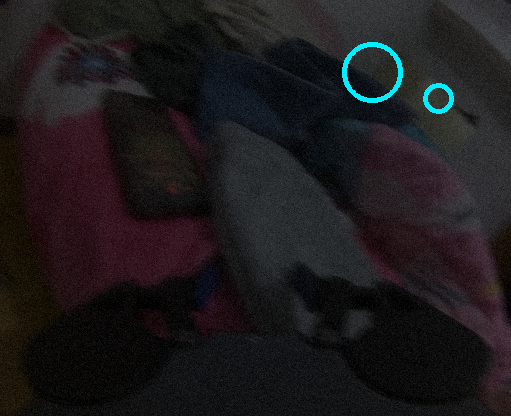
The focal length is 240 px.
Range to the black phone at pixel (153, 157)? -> Looks like 17.8cm.
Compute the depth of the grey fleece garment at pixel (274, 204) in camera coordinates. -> 19.8cm from the camera.
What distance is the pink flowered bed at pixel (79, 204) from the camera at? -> Depth: 12.8cm.
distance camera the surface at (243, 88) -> 28.2cm from the camera.
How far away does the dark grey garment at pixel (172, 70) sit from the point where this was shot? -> It's 25.4cm away.
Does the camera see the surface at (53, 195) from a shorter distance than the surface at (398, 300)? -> no
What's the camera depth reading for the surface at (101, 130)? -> I'd estimate 16.5cm.
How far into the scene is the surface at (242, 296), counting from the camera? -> Close to 13.7cm.
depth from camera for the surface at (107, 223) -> I'd estimate 12.9cm.
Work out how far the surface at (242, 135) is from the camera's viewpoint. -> Looks like 21.8cm.
